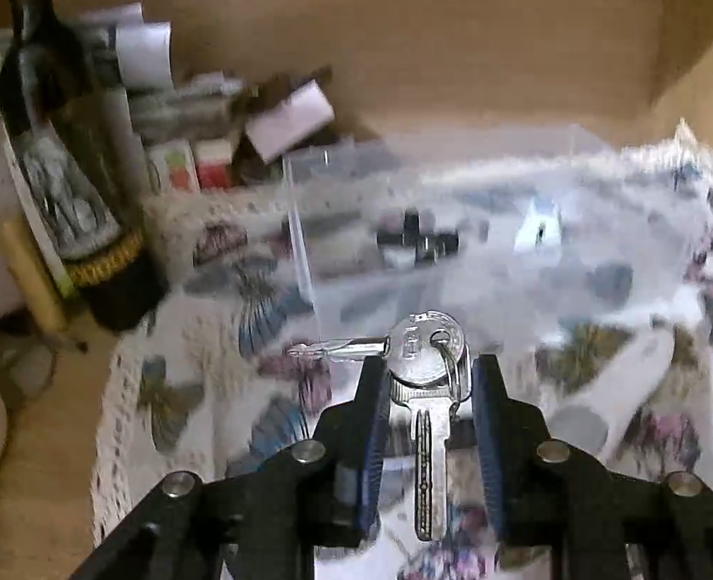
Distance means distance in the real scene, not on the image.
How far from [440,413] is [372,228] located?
0.248 metres

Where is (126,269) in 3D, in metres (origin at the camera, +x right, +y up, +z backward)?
(-0.159, 0.011, -0.268)

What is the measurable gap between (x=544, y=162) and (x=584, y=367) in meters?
0.229

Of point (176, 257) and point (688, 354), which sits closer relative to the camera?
point (688, 354)

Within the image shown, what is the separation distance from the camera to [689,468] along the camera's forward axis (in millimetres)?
165

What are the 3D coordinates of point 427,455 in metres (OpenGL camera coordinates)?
(0.018, -0.045, -0.110)

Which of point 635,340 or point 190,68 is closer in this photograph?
point 635,340

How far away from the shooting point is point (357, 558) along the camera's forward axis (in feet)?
0.542

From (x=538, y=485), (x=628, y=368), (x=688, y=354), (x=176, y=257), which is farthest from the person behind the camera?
(x=176, y=257)

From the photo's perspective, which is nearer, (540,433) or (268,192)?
(540,433)

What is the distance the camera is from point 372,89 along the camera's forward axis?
40.2cm

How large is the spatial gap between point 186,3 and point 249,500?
405mm

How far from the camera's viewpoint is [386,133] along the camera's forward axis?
1.424ft

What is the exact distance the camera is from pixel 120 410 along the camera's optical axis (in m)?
0.227

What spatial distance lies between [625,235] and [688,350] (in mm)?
100

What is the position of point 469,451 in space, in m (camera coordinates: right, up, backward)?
(0.053, -0.081, -0.200)

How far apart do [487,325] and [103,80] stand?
297 mm

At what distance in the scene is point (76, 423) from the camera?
0.764ft

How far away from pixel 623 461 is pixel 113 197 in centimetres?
33.1

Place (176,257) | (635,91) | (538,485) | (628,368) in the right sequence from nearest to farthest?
1. (538,485)
2. (628,368)
3. (176,257)
4. (635,91)

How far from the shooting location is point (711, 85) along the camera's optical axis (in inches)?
13.00

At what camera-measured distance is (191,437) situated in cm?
21.4

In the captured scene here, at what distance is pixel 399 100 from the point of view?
1.354 feet
